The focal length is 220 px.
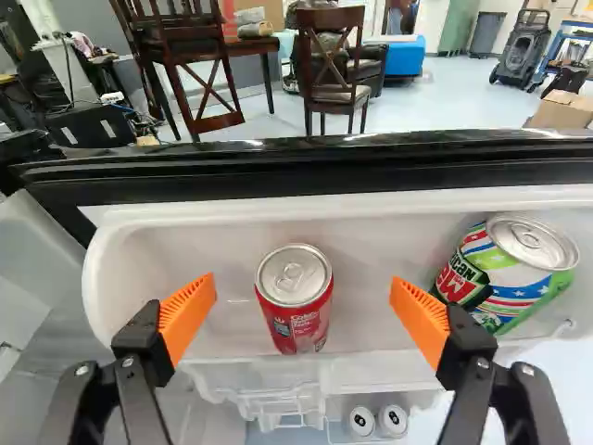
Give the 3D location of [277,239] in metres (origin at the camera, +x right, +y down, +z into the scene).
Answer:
(-0.022, 0.007, 0.172)

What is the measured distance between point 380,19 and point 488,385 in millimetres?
7527

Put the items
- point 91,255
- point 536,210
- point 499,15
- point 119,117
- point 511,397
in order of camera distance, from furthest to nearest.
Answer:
point 499,15 > point 119,117 > point 536,210 > point 91,255 > point 511,397

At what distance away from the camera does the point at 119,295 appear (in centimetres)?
14.1

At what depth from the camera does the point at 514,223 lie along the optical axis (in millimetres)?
157

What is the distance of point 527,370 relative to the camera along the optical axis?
99 millimetres

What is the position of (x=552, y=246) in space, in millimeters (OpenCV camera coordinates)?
(163, 10, 142)

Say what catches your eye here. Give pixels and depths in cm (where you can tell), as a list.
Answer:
- white door shelf (358,218)
- red can (294,302): 14.0 cm
- green can (519,274): 13.4 cm

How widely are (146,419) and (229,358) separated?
0.467ft

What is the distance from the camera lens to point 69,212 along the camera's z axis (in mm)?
154

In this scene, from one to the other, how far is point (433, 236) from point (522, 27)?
4.978m

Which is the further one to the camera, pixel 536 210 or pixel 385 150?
pixel 536 210

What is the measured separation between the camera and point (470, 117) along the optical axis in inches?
95.39

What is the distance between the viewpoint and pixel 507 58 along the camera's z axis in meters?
3.229

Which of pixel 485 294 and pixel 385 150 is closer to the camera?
pixel 385 150

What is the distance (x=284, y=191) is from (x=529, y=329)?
24.0 centimetres

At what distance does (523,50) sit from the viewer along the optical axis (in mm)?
3060

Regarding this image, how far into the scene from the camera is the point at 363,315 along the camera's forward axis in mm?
228
